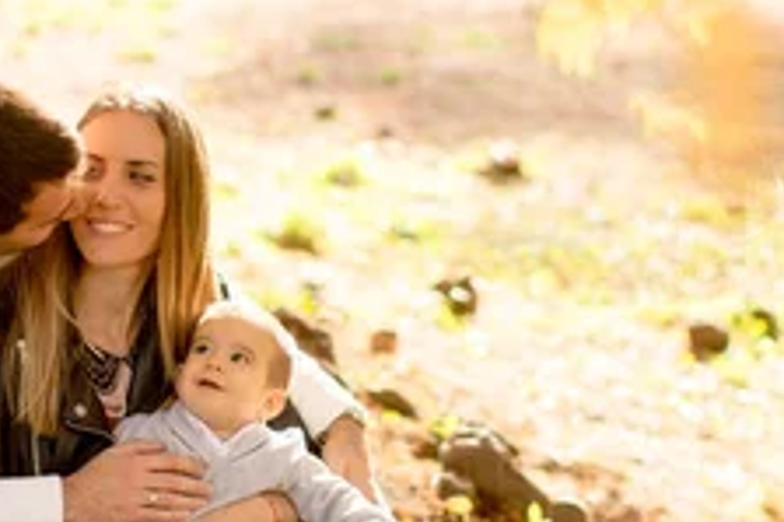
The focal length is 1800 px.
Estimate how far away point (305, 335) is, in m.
5.367
